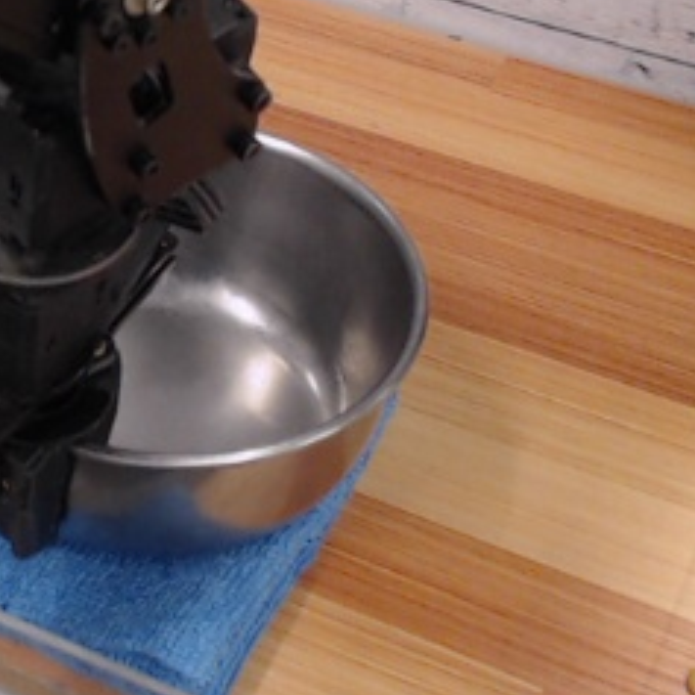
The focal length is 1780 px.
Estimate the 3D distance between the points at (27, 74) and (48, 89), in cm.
0.4
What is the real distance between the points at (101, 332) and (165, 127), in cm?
7.6
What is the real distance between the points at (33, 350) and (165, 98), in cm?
6.5
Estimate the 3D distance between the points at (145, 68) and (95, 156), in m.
0.016
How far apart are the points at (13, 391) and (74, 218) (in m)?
0.050
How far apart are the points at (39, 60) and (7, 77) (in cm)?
0.6
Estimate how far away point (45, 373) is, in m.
0.333
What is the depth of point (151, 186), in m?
0.292
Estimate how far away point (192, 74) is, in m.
0.277
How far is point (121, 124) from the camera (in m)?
0.272
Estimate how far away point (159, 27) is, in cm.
26.0
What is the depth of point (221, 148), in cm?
30.1
